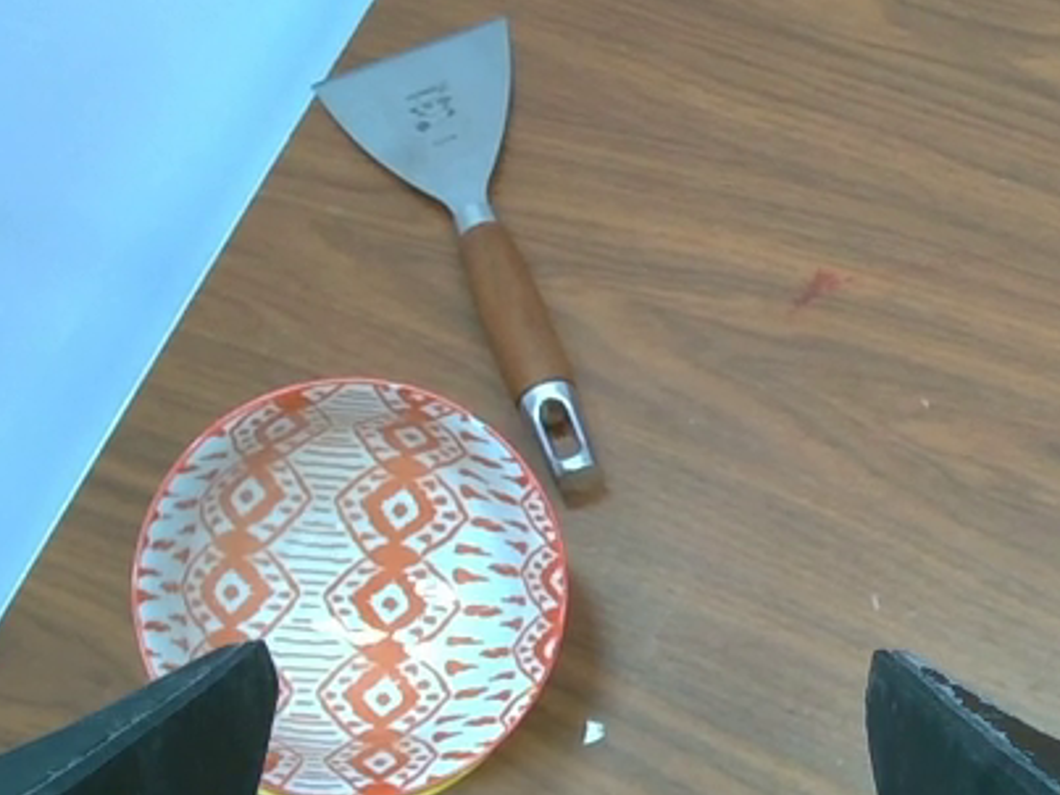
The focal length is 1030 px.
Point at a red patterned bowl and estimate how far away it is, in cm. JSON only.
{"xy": [356, 525], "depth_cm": 32.5}
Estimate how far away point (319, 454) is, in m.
0.310
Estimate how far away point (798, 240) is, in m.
0.405
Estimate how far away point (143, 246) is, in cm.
41.6
